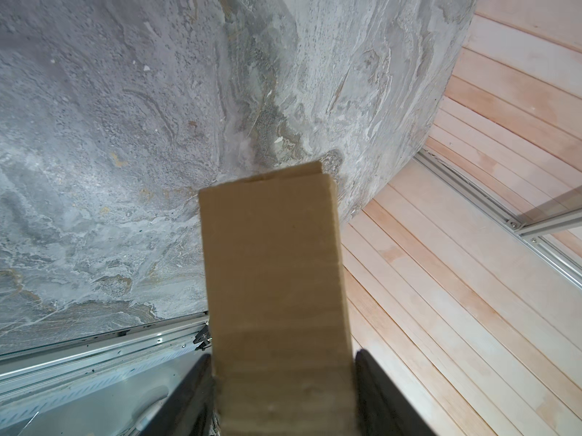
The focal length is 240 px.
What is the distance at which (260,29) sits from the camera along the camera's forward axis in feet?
0.628

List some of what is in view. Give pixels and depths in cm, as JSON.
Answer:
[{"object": "cardboard", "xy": [273, 282], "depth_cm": 8.7}]

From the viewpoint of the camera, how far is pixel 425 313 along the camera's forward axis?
0.816m

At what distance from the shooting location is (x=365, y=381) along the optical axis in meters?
0.079

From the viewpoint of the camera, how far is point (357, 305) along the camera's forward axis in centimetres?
88.5

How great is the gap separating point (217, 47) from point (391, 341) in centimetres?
92.2

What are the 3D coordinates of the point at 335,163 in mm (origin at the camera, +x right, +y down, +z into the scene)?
(80, -92, 451)

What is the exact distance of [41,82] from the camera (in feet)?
0.417

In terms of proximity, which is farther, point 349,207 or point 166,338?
point 349,207

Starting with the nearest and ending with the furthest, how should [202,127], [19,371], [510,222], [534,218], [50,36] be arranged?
[50,36]
[202,127]
[19,371]
[534,218]
[510,222]

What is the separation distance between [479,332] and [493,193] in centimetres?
40.1

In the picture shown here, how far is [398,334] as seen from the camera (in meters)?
0.832

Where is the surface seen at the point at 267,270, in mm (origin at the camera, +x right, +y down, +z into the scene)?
(-9, 18, 87)

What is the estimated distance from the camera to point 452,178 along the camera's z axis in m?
0.827

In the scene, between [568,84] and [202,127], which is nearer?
[202,127]

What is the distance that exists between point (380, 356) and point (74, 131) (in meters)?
0.958

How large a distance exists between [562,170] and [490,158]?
148mm

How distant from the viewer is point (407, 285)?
2.771ft
